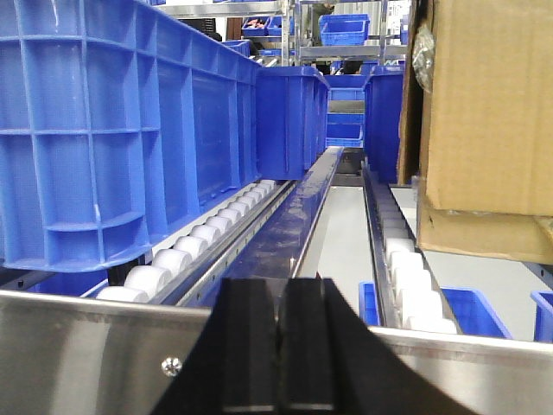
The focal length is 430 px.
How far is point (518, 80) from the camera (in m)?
0.28
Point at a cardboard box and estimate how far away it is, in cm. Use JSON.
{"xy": [477, 136], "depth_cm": 29.9}
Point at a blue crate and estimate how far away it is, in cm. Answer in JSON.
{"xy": [149, 144], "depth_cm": 29.2}
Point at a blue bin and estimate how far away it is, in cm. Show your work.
Location: (290, 124)
Edge pixels: (292, 67), (292, 179)
Span in the image = 179 - 67 = 112 px
Physical span ≈ 15.5 cm
Depth = focal length × physical span / span in the image = 430 × 15.5 / 112 = 59.5 cm
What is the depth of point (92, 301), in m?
0.20
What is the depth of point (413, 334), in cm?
17.8
